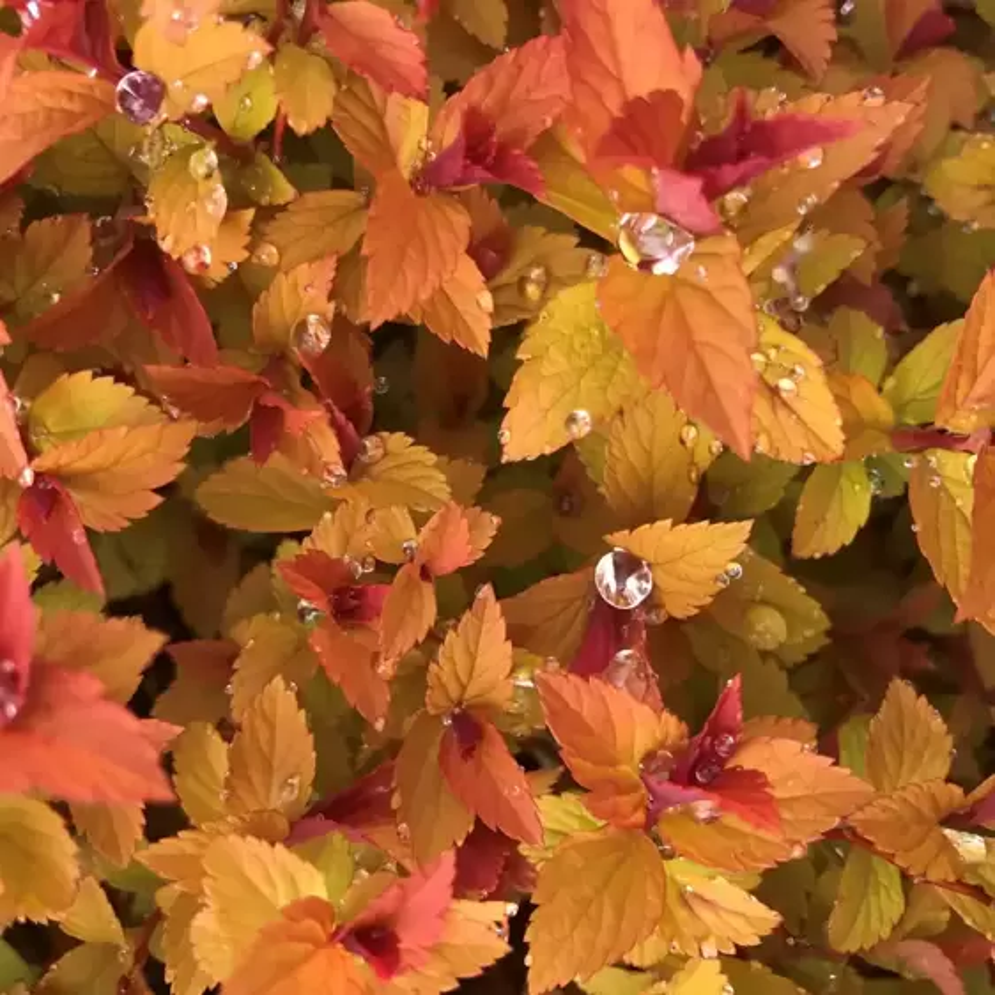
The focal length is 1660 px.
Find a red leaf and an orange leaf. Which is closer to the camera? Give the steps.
Red leaf: pixel (169, 303), depth ~ 14.8 cm
Orange leaf: pixel (691, 335), depth ~ 12.2 cm
Comparison: 12.2 < 14.8
Closer: orange leaf
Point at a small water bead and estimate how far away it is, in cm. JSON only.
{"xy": [654, 243], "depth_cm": 12.7}
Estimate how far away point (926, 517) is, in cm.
14.4
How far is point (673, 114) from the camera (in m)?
0.122
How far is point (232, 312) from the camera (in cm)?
15.6
